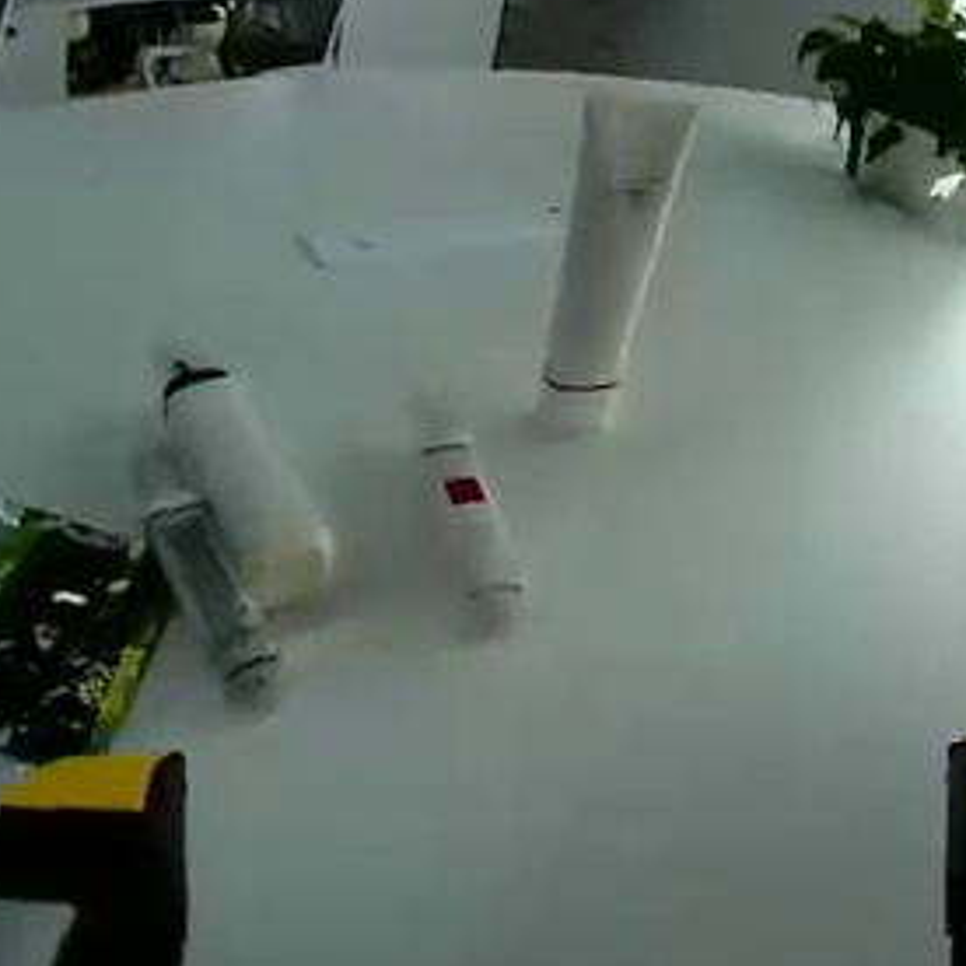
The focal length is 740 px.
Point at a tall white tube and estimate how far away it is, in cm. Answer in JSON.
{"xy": [635, 138], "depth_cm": 31.8}
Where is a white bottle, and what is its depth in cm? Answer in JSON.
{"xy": [274, 533], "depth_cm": 27.1}
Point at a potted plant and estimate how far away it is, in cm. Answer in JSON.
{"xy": [929, 103], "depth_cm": 90.3}
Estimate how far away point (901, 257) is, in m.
0.814
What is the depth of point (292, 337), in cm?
43.6
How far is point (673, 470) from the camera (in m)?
0.411
